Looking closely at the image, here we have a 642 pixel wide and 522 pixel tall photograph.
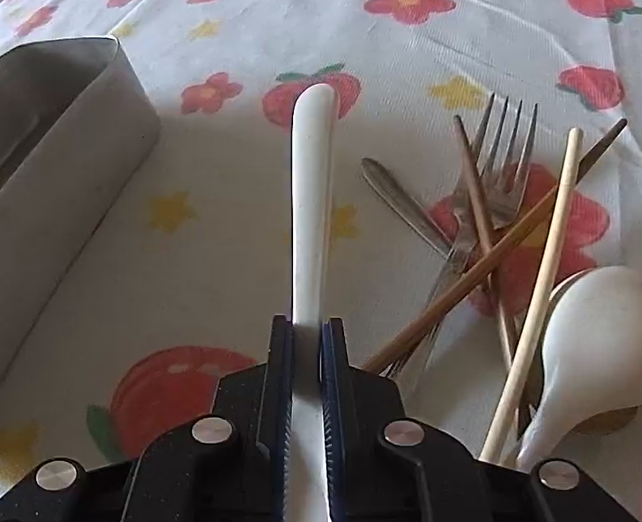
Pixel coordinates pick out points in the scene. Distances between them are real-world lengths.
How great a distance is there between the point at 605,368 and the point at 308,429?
0.269 ft

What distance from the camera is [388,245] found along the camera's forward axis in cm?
18.3

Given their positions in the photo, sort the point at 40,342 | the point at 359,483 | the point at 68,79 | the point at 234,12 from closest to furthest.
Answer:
the point at 359,483, the point at 40,342, the point at 68,79, the point at 234,12

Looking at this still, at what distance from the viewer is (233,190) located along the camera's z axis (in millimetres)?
214

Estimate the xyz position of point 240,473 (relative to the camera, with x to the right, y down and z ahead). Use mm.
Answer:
(-13, 35, 76)

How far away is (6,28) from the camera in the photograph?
1.400ft

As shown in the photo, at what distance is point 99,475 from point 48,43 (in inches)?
10.34

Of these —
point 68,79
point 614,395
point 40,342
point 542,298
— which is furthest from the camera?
point 68,79

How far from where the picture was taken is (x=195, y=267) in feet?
0.64

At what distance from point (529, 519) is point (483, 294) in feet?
0.34

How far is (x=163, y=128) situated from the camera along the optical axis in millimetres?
250

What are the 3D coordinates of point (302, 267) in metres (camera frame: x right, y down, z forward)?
(-0.005, 0.002, 0.129)

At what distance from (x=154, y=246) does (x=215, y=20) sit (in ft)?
0.62

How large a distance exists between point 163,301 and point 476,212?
0.405ft

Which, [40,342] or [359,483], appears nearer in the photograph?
[359,483]

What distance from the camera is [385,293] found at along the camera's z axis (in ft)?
0.57

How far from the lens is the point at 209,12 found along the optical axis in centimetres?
31.9

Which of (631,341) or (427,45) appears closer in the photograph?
(631,341)

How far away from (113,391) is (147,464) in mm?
112

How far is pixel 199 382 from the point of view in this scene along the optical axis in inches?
6.57

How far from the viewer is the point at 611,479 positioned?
0.398ft

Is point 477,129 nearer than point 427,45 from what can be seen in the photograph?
Yes

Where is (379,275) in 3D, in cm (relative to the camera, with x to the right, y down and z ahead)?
(2.1, 0.5, 17.7)
